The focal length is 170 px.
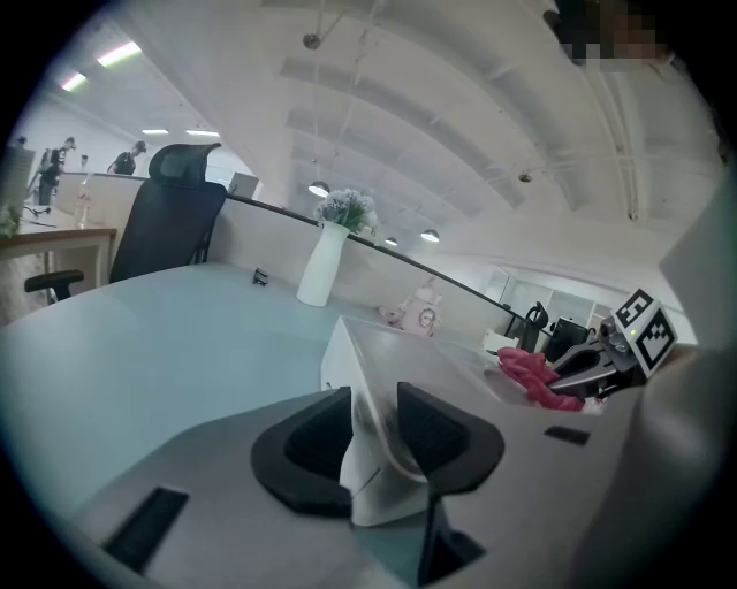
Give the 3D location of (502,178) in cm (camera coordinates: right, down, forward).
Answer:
(253.0, -227.6, 245.6)

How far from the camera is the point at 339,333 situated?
17.0 centimetres

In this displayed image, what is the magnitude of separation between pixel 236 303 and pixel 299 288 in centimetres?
18.7

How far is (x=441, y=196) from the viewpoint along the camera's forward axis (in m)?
3.614

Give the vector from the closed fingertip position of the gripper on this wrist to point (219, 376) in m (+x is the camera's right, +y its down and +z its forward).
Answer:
(-0.171, 0.033, 0.033)

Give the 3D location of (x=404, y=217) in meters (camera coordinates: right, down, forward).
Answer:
(1.030, -2.386, 4.884)

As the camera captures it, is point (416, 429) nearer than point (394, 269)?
Yes

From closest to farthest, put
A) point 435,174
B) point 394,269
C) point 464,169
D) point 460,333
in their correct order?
1. point 394,269
2. point 460,333
3. point 464,169
4. point 435,174

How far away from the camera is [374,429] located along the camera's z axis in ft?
0.285

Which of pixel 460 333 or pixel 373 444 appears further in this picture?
pixel 460 333

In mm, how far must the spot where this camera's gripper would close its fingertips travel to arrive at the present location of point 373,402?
18

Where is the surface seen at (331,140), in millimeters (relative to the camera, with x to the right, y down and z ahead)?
(-849, -3394, 2953)

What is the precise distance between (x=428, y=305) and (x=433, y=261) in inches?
186.41

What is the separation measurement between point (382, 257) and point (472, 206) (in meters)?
4.186

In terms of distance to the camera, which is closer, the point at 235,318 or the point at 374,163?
the point at 235,318

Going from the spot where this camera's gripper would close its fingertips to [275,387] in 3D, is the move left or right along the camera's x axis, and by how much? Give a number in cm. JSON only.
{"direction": "left", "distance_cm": 11.5}

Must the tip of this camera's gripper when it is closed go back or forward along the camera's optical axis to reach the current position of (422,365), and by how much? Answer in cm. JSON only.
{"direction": "forward", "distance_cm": 5.0}

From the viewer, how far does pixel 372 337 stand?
184mm

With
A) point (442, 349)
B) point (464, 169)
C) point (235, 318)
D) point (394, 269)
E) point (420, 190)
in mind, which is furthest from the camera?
point (420, 190)

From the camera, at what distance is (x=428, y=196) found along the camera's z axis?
3765 millimetres

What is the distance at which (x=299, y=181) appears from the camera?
4.330 meters

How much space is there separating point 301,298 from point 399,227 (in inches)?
217.64

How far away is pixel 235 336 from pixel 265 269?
43.7cm

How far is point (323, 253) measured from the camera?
18.02 inches

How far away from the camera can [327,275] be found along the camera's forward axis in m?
0.476

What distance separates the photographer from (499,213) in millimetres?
3262

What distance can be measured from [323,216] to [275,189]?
5.055m
